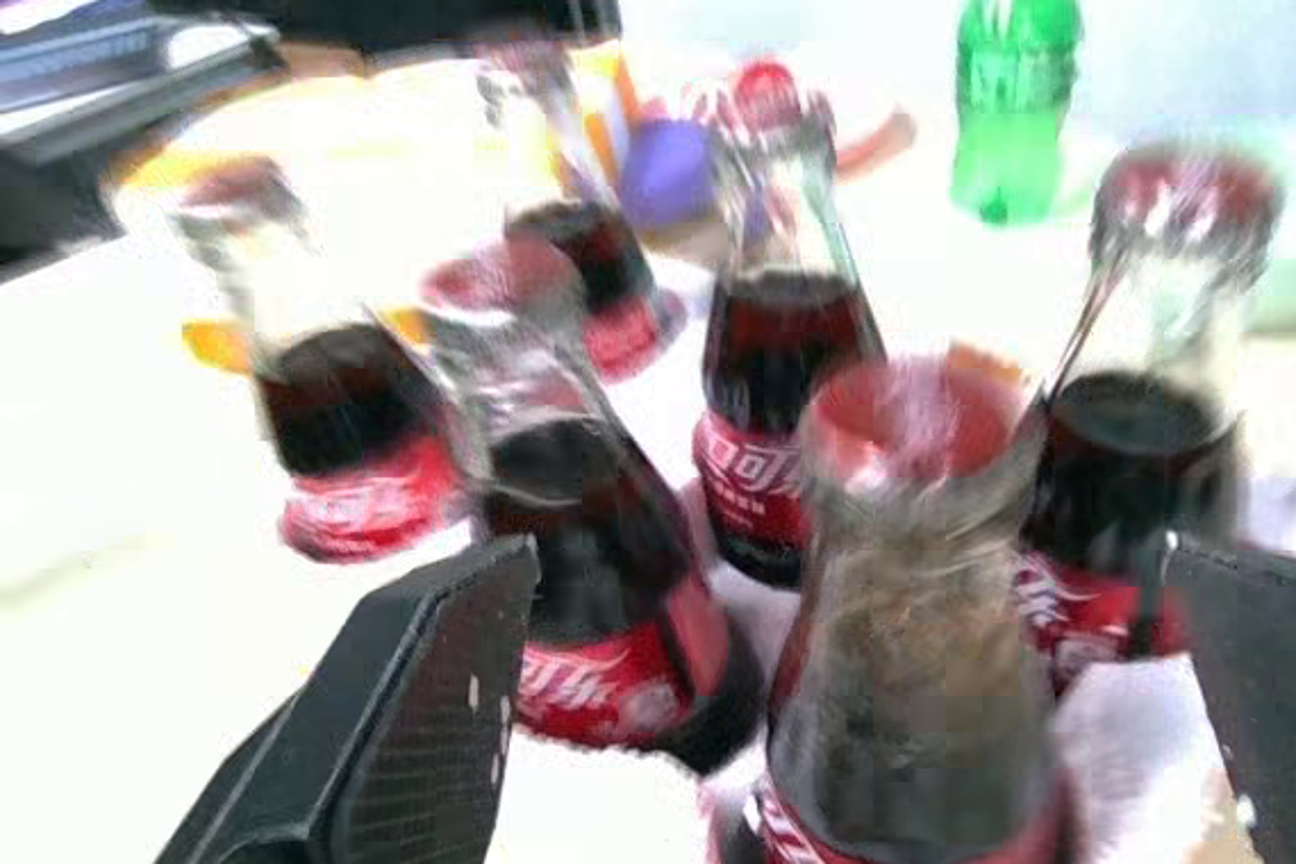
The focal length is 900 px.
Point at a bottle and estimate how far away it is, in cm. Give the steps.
Position in the image: (1024, 12)
Opposite edges: (958, 94), (1069, 98)
Apparent size = sqrt((1069 - 958)^2 + (98 - 94)^2) = 111 px
Actual size: about 5.7 cm
Depth = focal length * actual size / apparent size = 900 * 5.7 / 111 = 46.2 cm
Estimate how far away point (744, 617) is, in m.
0.240
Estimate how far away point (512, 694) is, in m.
0.092
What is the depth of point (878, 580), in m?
0.119
